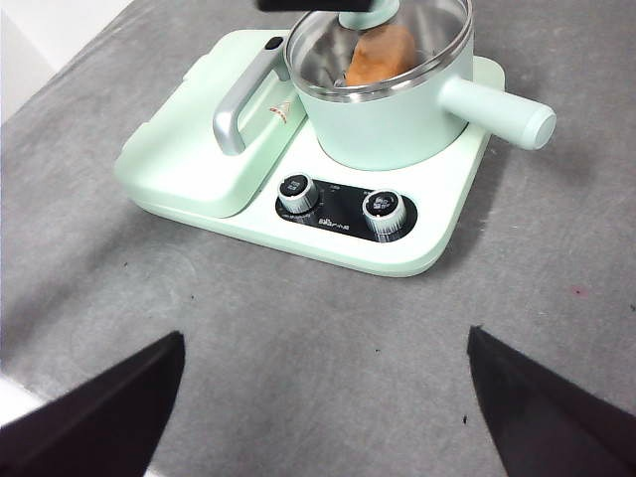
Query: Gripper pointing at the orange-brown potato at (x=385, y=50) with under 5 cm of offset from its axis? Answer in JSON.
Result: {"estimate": false}
